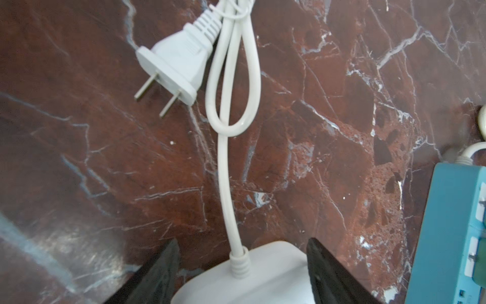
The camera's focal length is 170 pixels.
Q: To stop the plug from being pushed sideways into the blue power strip, which side of the plug should a stopper go on, left or right, as the camera sees it?
(A) left
(B) right
A: B
Q: On the horizontal interval spanning the centers of the plug and the blue power strip, which end, left or right, is the plug at?
(A) left
(B) right
A: A
Q: Discarding the one that sits higher in the picture, which of the blue power strip or the plug is kept?
(A) the blue power strip
(B) the plug
A: A
Q: Using top-left origin pixel coordinates, which of the plug or the blue power strip has the maximum vertical coordinate?
(A) the blue power strip
(B) the plug
A: A
